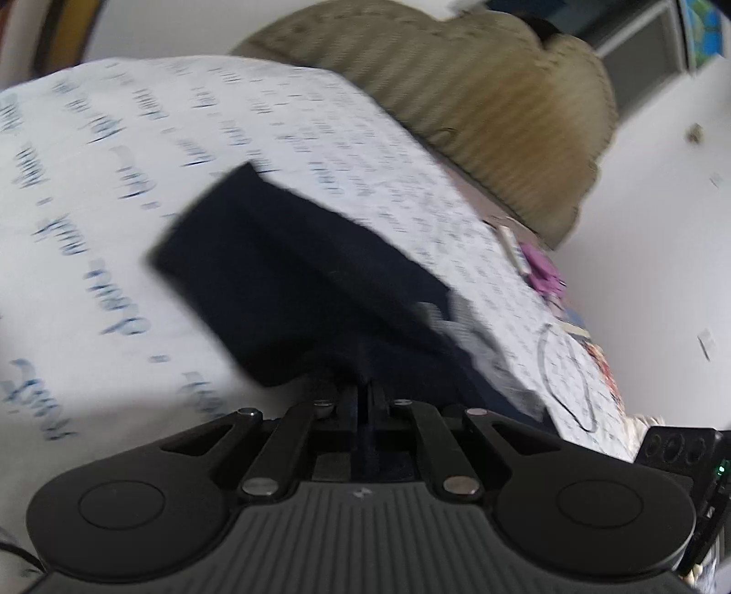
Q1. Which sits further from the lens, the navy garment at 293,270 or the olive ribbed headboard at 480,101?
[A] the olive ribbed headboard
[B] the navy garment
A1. [A]

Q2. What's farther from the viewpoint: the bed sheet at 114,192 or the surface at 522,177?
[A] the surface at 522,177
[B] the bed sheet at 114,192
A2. [A]

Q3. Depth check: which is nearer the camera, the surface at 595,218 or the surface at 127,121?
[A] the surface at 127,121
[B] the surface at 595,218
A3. [A]

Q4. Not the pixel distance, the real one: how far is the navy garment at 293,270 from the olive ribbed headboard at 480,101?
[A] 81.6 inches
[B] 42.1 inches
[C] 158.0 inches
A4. [B]

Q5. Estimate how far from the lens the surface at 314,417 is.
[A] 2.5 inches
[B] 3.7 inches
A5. [B]

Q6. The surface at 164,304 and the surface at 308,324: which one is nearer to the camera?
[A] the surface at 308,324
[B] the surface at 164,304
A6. [B]

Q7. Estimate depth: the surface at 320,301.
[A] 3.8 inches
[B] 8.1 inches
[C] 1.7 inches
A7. [B]

